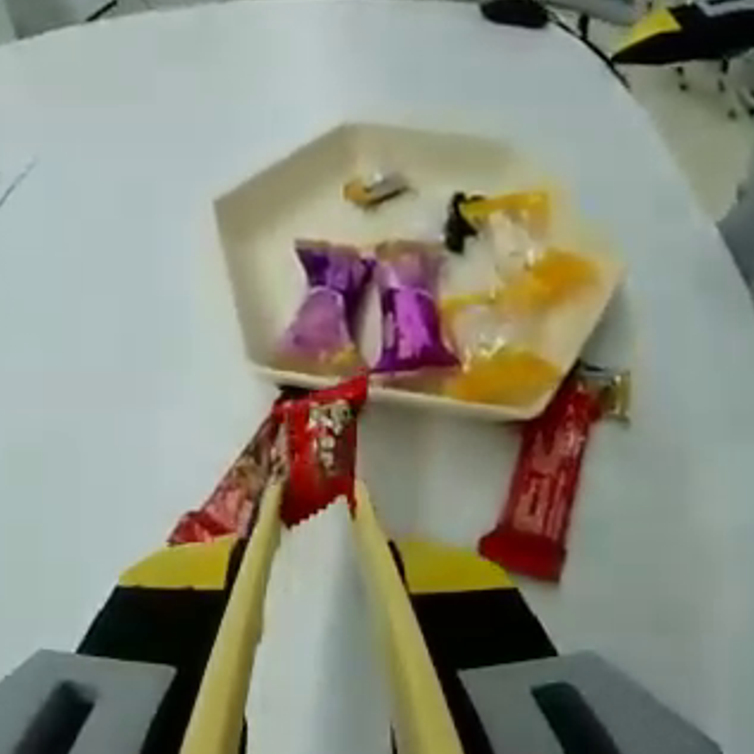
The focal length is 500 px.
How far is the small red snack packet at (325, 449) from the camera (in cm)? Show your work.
Actual size ≈ 2.0 cm
Endpoints: (286, 449), (355, 449)
Size in pixels = 355 − 286 = 69 px
Depth = focal length × actual size / size in pixels = 500 × 2.0 / 69 = 14.5 cm
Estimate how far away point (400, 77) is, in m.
0.431
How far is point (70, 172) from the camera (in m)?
0.374
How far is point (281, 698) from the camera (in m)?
0.149
